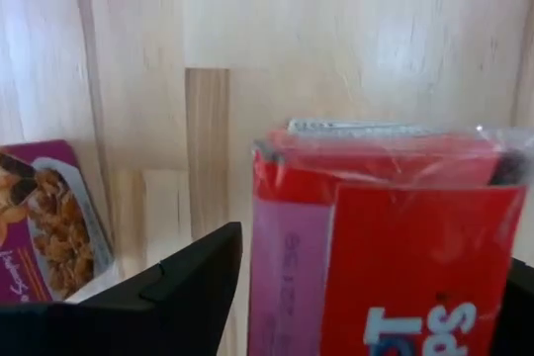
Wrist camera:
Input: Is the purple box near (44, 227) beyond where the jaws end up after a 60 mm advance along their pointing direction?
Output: no
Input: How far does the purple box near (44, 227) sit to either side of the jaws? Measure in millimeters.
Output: 126 mm to the left
